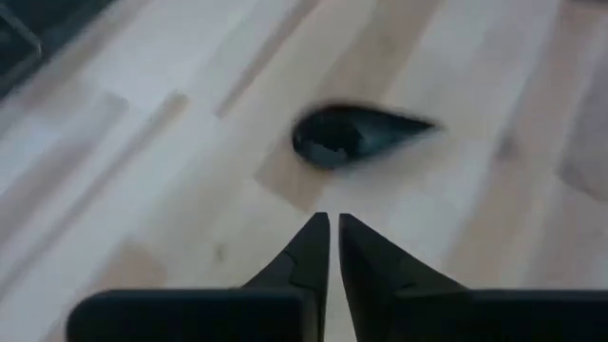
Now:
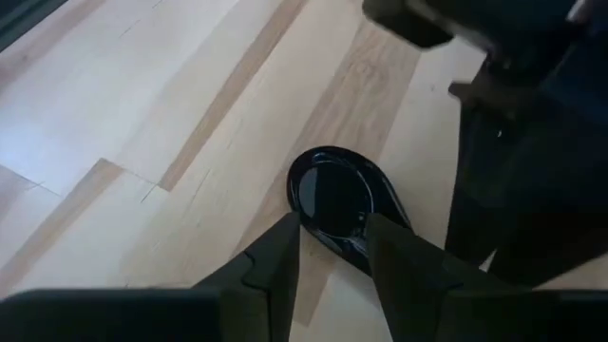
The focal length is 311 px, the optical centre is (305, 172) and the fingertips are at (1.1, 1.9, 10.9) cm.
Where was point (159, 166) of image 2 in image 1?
[214, 99]
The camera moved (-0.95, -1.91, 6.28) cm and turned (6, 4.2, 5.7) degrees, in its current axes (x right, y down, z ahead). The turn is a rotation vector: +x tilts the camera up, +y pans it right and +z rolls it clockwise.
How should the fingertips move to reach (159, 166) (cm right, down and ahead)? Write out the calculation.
Same point in image 1: (214, 99)
Lens distortion: small
Corrected for the turn = (214, 99) rotated by (-6, -4.2, -5.7) degrees = (185, 142)
Parallax in x = 185 - 159 = 26 px
Pixels from centre = 185 - 305 = -120 px
Depth = (focal length * move right - pixels from centre * move ahead) / parallax = (311 * (-0.95) - (-120) * 6.28) / 26 = (-295.45 - (-753.6)) / 26 = 458.15 / 26 = 17.6 cm
Right of the camera = (x - centre x) * depth / focal length = (159 - 305) * 17.6 / 311 = -8.3 cm
Down from the camera = (y - centre y) * depth / focal length = (166 - 172) * 17.6 / 311 = -0.3 cm
Offset = (right, down, depth) - fingertips = (-8.3, -0.3, 17.6) - (1.1, 1.9, 10.9) = (-9.4, -2.2, 6.7) cm
Is that point where the fingertips would close? no
